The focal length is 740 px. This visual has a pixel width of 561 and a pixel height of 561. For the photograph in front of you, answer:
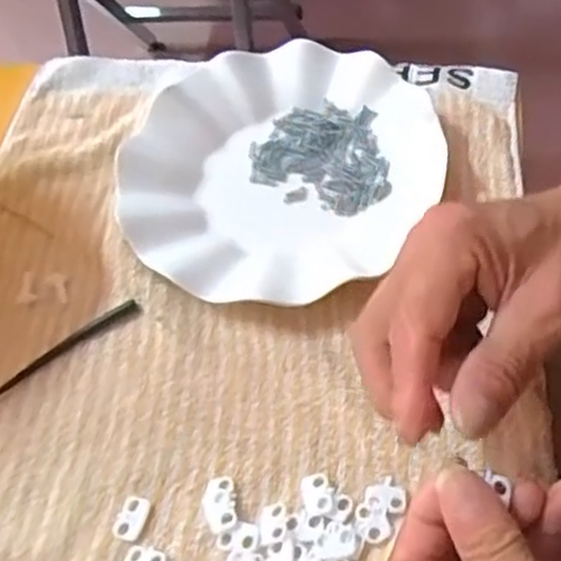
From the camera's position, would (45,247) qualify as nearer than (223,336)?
No

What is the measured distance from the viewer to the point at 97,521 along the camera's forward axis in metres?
0.36

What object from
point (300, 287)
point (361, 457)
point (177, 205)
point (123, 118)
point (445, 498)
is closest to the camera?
point (445, 498)

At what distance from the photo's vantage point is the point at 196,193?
0.44 metres

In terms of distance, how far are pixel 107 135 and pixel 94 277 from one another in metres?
0.10

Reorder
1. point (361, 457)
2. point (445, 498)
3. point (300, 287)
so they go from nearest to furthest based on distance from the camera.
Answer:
1. point (445, 498)
2. point (361, 457)
3. point (300, 287)

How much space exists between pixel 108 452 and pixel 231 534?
7.5cm

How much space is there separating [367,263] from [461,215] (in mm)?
122

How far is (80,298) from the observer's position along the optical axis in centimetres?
42.7

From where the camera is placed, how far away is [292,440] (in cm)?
36.2

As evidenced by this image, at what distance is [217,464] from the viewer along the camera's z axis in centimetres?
36.0

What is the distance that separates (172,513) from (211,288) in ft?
0.36

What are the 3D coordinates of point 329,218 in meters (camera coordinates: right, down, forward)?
(0.029, -0.036, 0.421)

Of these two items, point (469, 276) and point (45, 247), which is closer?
point (469, 276)

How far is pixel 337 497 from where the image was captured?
0.34 meters

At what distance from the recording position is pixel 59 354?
16.15 inches

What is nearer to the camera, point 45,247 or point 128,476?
point 128,476

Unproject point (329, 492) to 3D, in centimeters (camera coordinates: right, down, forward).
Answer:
(2.4, 9.5, 33.8)

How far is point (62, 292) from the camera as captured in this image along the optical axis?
0.43 m

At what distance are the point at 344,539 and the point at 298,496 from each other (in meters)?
0.03

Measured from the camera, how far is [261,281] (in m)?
0.39

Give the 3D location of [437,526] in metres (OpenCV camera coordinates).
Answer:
(0.058, 0.090, 0.270)

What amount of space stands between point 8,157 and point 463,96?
286 mm
